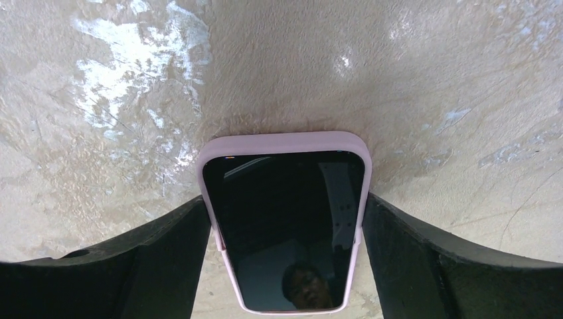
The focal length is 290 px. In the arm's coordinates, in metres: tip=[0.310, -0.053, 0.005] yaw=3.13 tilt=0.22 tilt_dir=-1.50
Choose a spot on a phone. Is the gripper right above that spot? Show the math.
Phone: pixel (284, 182)
Spot straight below the gripper: (283, 214)
Gap right in the image ≈ 0.002 m
Gap up in the image ≈ 0.026 m
Image right, in the arm's axes = (cos(yaw), sin(yaw)) = (cos(3.13), sin(3.13)) = (-1.000, 0.012)
Image up, in the arm's axes = (-sin(yaw), cos(yaw)) = (-0.012, -1.000)
Move = gap right · image right + gap up · image up = 0.002 · (-1.000, 0.012) + 0.026 · (-0.012, -1.000) = (-0.002, -0.026) m
New position = tip + move = (0.310, -0.053) + (-0.002, -0.026) = (0.308, -0.079) m
Length of the move = √((-0.002)² + (-0.026)²) = 0.026 m
Lined up (within 0.02 m)? 0.026 ≥ 0.02, so no
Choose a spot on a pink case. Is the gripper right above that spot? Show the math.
Pink case: pixel (264, 144)
Spot straight below the gripper: (283, 214)
Gap right in the image ≈ -0.008 m
Gap up in the image ≈ 0.044 m
Image right, in the arm's axes = (cos(yaw), sin(yaw)) = (cos(3.13), sin(3.13)) = (-1.000, 0.012)
Image up, in the arm's axes = (-sin(yaw), cos(yaw)) = (-0.012, -1.000)
Move = gap right · image right + gap up · image up = -0.008 · (-1.000, 0.012) + 0.044 · (-0.012, -1.000) = (0.007, -0.044) m
New position = tip + move = (0.310, -0.053) + (0.007, -0.044) = (0.317, -0.097) m
Length of the move = √(0.007² + (-0.044)²) = 0.045 m
Lined up (within 0.02 m)? 0.045 ≥ 0.02, so no
